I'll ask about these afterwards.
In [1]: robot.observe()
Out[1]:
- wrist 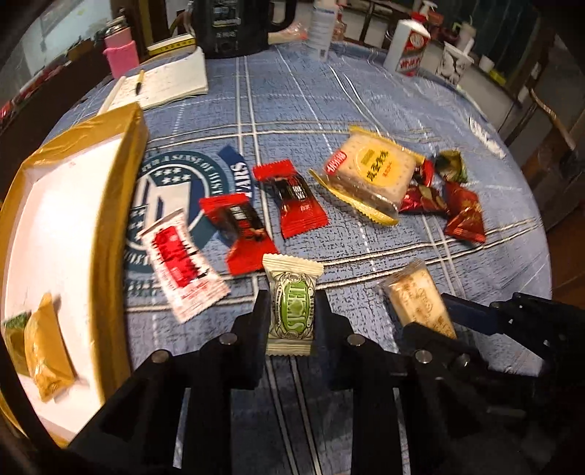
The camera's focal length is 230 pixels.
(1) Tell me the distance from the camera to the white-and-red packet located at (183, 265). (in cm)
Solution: 12.7 centimeters
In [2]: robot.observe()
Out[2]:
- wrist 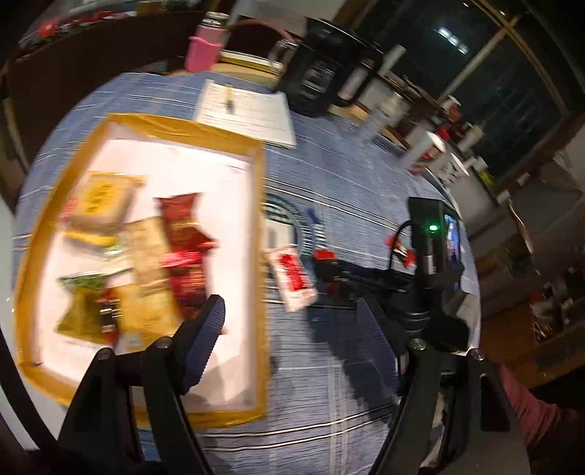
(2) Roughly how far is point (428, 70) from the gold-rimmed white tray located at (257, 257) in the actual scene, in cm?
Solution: 170.1 centimeters
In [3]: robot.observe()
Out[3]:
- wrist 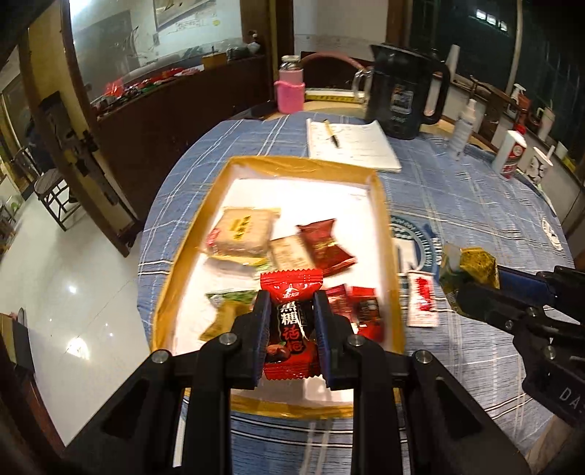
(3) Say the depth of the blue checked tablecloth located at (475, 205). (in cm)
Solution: 33.2 centimeters
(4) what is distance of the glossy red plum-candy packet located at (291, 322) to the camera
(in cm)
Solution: 11.0 centimeters
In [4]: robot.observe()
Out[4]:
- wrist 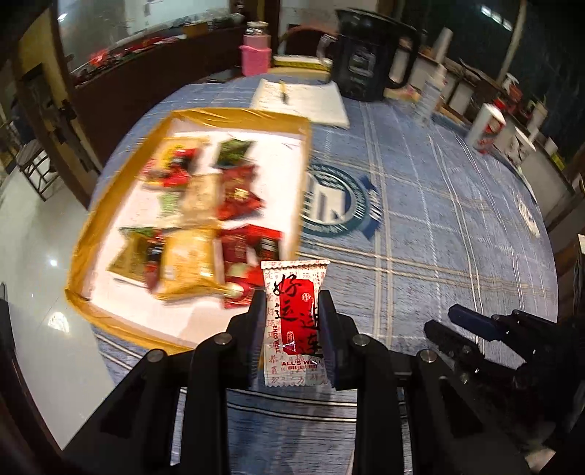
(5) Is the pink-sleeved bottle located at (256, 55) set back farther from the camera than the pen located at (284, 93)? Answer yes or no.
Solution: yes
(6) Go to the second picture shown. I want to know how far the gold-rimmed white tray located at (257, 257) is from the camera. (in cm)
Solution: 20.4 centimeters
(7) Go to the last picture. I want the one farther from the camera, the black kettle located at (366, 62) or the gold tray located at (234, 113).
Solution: the black kettle
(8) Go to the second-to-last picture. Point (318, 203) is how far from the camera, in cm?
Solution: 31.8 centimeters
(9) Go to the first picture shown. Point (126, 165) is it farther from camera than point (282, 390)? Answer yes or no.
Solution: yes
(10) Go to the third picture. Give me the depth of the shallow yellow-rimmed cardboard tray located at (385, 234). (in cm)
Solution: 25.3 centimeters
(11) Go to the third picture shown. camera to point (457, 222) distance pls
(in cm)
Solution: 30.4 centimeters
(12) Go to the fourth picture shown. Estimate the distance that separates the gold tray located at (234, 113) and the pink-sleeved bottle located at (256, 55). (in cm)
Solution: 37.7 centimeters
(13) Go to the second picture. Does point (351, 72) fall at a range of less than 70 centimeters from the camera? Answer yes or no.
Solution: yes
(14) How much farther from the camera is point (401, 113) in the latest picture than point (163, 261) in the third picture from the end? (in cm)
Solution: 25.8 centimeters
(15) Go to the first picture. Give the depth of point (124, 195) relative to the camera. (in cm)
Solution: 13.6 centimeters
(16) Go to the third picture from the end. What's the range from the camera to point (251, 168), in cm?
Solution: 29.2 centimeters
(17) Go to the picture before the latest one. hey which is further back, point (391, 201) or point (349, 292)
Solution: point (391, 201)
